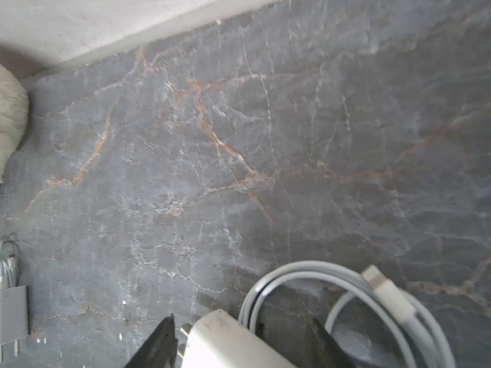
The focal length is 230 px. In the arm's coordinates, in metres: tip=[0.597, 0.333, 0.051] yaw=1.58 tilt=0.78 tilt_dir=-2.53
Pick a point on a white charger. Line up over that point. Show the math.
White charger: pixel (239, 361)
Going straight down, the gripper lands at: (266, 307)
Error right in the picture ~ 0.000 m
Error up in the picture ~ -0.013 m
Picture right, in the arm's axes = (cos(yaw), sin(yaw)) = (cos(1.58), sin(1.58)) = (-0.009, 1.000)
Picture up, in the arm's axes = (-sin(yaw), cos(yaw)) = (-1.000, -0.009)
Move = error right * picture right + error up * picture up = 0.000 * (-0.009, 1.000) + (-0.013) * (-1.000, -0.009) = (0.013, 0.000) m
New position = tip + move = (0.597, 0.333) + (0.013, 0.000) = (0.610, 0.333) m
Length of the move = sqrt(0.013**2 + 0.000**2) = 0.013 m
Lined up to begin with (within 0.02 m)? 0.013 < 0.02, so yes
